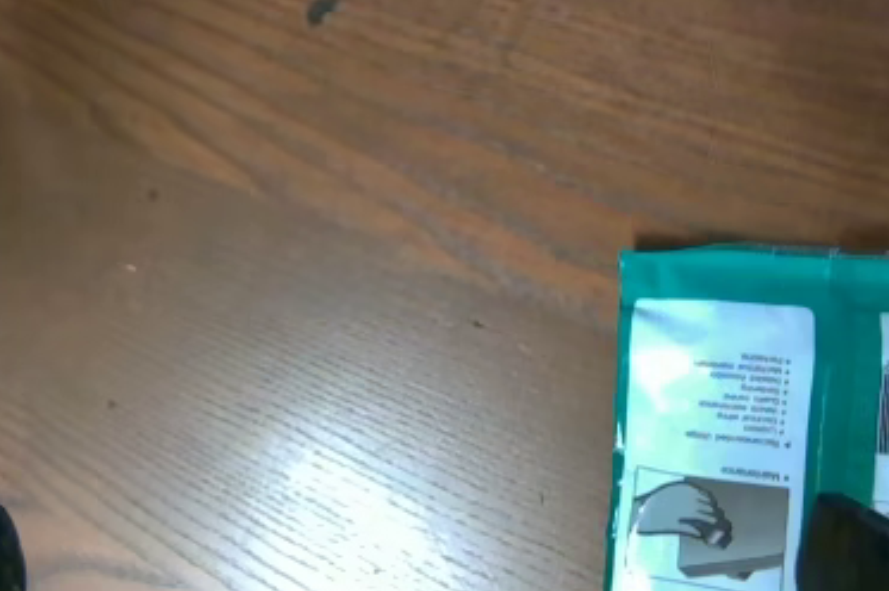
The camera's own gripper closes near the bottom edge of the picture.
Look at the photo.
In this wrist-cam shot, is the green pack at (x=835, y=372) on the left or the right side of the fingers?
Right.

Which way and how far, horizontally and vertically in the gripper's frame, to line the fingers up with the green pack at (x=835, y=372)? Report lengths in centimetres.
Right 14.6 centimetres / down 6.3 centimetres.

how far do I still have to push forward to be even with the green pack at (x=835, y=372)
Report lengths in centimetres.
15.2 centimetres.

